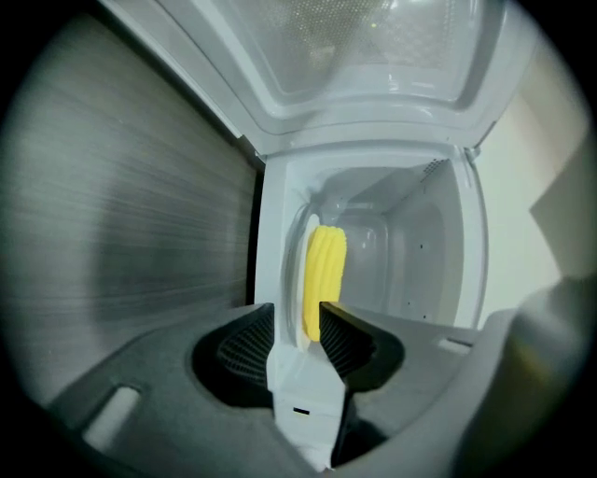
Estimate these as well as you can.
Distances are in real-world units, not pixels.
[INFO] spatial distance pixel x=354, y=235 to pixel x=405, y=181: 21 cm
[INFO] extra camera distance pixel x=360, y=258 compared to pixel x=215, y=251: 25 cm
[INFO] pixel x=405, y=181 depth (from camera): 17 cm
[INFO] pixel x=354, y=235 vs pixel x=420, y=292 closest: Pixel x=420, y=292
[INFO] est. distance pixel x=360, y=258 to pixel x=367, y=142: 30 cm
